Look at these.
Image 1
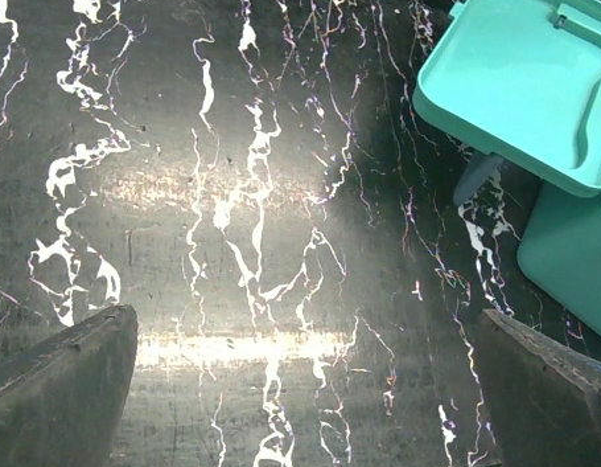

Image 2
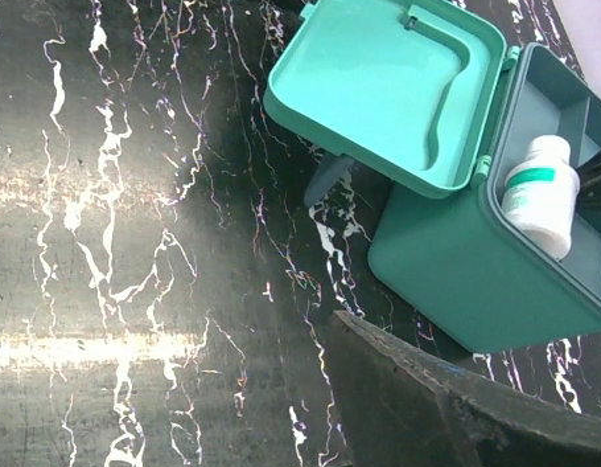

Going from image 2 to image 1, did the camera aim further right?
No.
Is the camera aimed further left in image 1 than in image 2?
Yes.
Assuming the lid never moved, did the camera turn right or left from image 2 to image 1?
Left.
